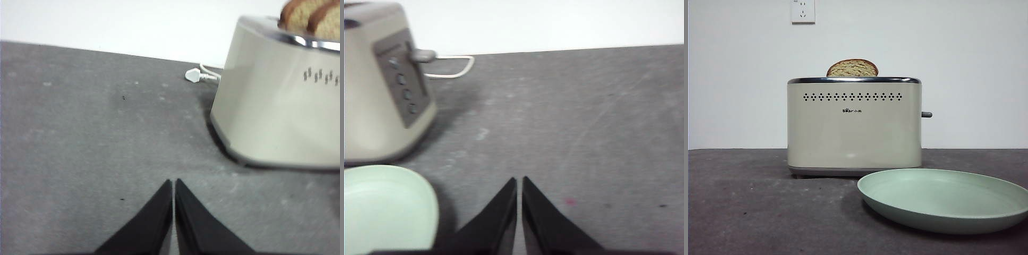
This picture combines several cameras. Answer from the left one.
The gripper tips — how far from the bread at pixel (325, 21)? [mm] 291 millimeters in a straight line.
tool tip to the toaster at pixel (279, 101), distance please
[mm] Estimated at 214 millimeters.
